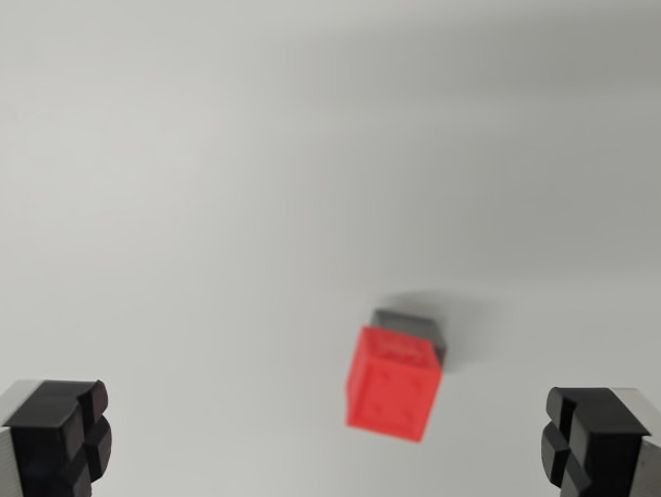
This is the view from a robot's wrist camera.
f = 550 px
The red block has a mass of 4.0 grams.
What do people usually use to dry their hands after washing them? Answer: A towel
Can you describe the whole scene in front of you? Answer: You are looking down at a smooth, pale grey-white surface that is mostly empty. A red block sits on a dark grey block, with a soft shadow beside them. Your two black gripper fingers are spread apart at the lower edges of the view.
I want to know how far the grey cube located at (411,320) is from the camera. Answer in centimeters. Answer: That's 46.5 cm.
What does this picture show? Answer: It shows a red block on top of a grey one on a plain pale surface, with black gripper fingers at the lower left and right.
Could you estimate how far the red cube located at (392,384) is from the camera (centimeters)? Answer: It's about 37.3 cm away.
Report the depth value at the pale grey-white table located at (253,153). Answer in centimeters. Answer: Roughly 43.1 cm.
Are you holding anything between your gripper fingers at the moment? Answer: No, your gripper fingers are open and not gripping anything.
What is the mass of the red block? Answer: 4.0 grams
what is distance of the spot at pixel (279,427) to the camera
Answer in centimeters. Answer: 50.0 cm from the camera.
